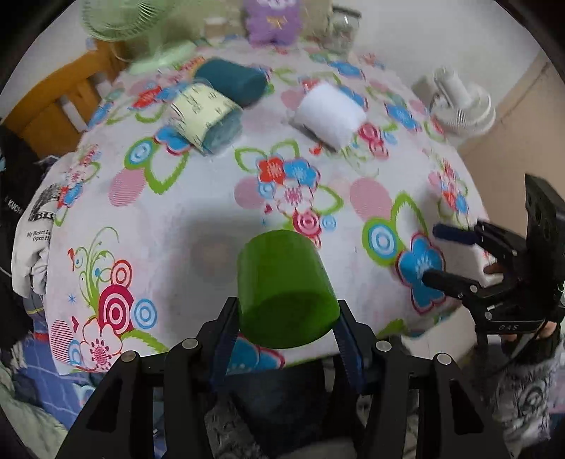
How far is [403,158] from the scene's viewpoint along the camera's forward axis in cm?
26.4

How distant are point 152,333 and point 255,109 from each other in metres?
0.30

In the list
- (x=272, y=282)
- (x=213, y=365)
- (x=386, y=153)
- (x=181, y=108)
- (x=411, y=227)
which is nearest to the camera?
(x=213, y=365)

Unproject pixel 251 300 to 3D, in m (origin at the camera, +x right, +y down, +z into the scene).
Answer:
(-0.015, 0.024, 0.094)

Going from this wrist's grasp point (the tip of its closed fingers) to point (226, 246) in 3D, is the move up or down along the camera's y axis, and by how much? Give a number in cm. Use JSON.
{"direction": "up", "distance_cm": 3.5}

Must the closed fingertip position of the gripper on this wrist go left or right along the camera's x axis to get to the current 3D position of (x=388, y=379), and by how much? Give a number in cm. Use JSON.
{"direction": "right", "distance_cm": 3.5}

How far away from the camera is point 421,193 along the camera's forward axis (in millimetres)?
248

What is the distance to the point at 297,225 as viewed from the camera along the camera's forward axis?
21.0 centimetres

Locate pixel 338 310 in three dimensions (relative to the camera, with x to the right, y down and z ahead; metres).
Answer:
(0.027, 0.032, 0.103)

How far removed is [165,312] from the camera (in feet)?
0.56

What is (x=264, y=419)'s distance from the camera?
28.6 cm

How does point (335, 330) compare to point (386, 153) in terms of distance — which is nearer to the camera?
point (335, 330)

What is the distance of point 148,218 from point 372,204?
246 millimetres

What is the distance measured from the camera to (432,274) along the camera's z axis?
5.83 inches

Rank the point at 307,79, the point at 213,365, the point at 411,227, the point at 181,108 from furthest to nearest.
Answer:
the point at 307,79
the point at 411,227
the point at 181,108
the point at 213,365

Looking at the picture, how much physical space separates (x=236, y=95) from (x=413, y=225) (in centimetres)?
27.3

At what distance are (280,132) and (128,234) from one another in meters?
0.21

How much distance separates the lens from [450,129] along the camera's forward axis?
1.772 ft

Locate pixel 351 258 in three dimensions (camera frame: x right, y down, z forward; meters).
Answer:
(0.065, 0.012, 0.206)

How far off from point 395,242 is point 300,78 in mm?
321

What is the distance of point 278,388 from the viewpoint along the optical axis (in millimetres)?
311

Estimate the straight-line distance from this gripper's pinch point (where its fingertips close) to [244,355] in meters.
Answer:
0.08

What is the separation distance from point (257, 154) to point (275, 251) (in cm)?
16.3

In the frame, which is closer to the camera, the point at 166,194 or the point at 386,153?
the point at 166,194

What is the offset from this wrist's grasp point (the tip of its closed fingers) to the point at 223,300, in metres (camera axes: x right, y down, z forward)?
(-0.053, 0.013, 0.050)

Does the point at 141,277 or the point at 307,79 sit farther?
the point at 307,79

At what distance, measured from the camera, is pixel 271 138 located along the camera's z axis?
9.54 inches
